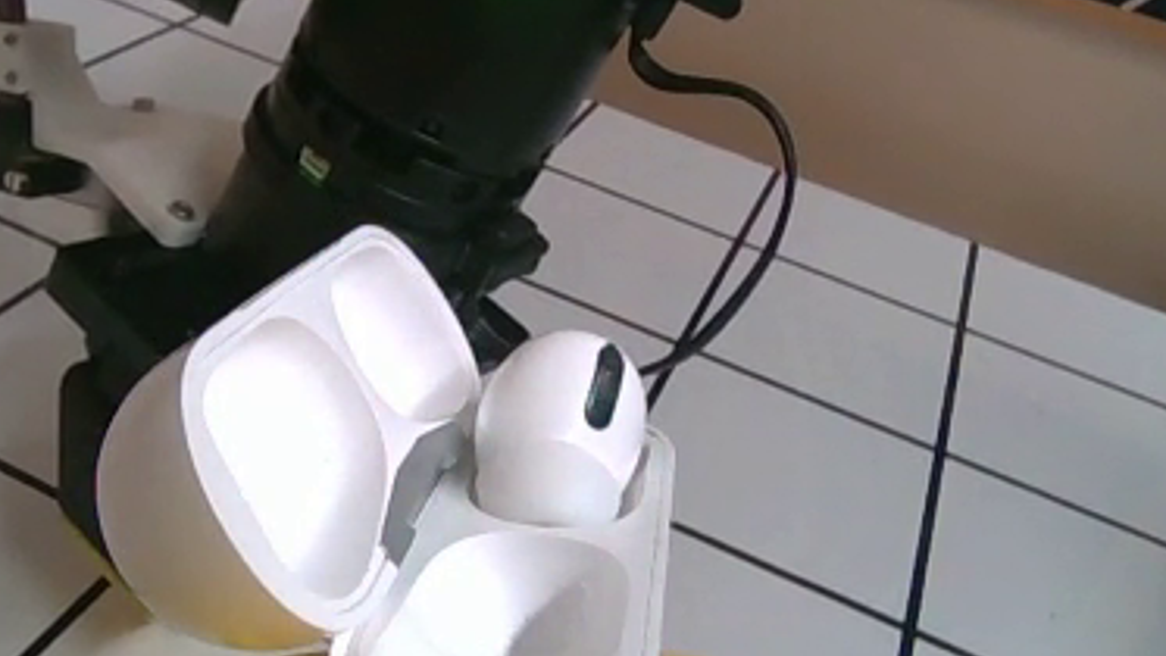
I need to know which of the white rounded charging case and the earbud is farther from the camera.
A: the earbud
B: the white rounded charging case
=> A
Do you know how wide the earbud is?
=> 1.5 centimeters
